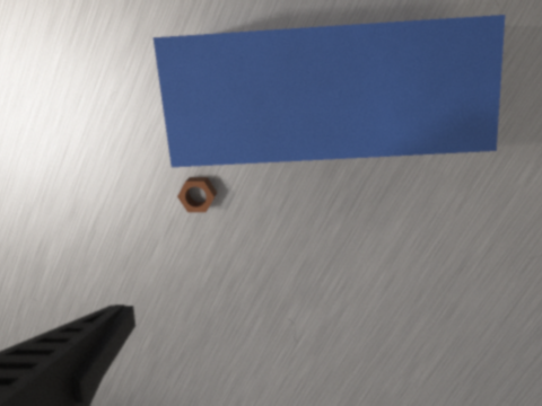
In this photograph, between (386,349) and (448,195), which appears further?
(386,349)

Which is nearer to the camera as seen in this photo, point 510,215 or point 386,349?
point 510,215

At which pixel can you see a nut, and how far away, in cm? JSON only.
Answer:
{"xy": [190, 201], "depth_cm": 24.9}

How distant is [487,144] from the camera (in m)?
0.174

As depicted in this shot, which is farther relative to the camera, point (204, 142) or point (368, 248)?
point (368, 248)

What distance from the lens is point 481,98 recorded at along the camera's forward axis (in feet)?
0.556

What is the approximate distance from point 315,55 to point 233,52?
29mm

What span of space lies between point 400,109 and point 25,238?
208 millimetres

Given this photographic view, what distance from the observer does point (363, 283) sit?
26.0 cm

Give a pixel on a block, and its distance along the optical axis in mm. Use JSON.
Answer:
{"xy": [332, 91], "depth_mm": 174}

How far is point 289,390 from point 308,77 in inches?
7.47

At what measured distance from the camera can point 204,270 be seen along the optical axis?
0.265m

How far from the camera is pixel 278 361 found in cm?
27.9

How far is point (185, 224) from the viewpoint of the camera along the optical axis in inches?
10.15

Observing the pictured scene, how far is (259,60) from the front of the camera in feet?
0.566

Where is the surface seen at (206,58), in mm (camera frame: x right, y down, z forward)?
(-23, -51, 174)

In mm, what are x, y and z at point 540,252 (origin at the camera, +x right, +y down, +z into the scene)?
(139, 25, 246)

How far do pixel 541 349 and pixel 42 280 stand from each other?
27.7 centimetres

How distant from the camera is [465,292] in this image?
0.840ft
